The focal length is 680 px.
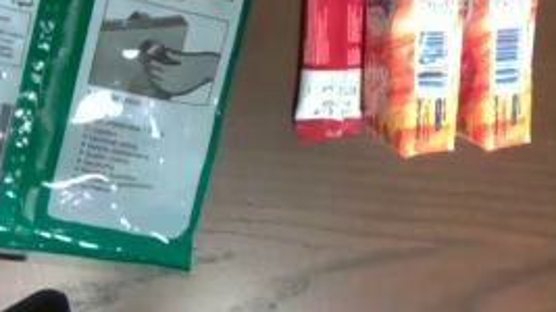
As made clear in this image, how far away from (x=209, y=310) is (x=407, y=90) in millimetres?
150

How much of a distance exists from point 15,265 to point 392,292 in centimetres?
18.4

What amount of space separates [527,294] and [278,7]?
219 millimetres

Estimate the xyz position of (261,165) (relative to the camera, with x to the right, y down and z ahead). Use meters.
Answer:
(-0.007, 0.004, 0.329)

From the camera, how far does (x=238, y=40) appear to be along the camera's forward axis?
298mm

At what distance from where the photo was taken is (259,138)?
324mm

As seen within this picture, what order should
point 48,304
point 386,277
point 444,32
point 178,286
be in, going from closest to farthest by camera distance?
point 48,304 → point 444,32 → point 178,286 → point 386,277

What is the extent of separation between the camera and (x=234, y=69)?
303mm

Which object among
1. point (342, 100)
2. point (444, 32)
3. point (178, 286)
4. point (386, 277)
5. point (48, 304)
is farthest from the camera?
point (386, 277)

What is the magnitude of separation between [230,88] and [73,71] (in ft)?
0.225

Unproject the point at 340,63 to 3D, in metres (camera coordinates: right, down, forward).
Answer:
(0.029, -0.043, 0.309)

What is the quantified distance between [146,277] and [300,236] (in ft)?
0.248

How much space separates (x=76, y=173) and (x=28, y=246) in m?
0.038

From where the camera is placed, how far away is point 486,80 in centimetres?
28.1

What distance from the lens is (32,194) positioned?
0.968 feet

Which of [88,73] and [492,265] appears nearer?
[88,73]

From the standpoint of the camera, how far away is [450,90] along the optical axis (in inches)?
11.00

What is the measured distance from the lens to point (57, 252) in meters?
0.307

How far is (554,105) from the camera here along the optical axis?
0.351 meters

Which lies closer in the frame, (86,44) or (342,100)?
(86,44)

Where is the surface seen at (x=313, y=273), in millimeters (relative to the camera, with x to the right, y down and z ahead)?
(19, 59, 351)

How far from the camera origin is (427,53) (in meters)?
0.272
